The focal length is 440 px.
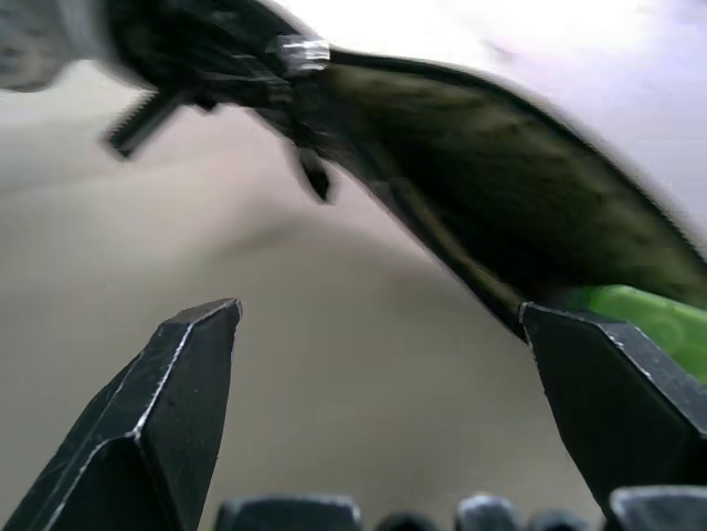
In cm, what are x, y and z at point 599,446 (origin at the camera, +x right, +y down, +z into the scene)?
(4.3, 3.1, 7.4)

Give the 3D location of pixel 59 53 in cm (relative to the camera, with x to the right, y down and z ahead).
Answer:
(-12.4, -9.1, 18.5)

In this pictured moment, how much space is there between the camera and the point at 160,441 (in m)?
0.061

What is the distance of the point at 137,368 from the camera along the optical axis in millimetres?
67

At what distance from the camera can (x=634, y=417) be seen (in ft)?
0.215

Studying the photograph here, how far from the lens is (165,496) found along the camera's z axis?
0.203ft

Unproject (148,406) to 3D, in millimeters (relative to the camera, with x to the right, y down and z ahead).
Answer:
(-28, 20, 61)

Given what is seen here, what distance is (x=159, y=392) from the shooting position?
6.3 centimetres

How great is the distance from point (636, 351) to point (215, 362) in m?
0.074

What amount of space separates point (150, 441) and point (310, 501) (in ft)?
0.077

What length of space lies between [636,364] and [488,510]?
0.033m

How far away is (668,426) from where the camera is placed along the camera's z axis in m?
0.060

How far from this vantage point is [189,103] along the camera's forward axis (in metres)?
0.196

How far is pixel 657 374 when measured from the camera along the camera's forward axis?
0.211 feet

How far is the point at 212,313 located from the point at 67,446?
3.4cm

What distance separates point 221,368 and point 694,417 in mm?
78

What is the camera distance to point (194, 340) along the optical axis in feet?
0.244

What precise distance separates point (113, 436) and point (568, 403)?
7.8cm
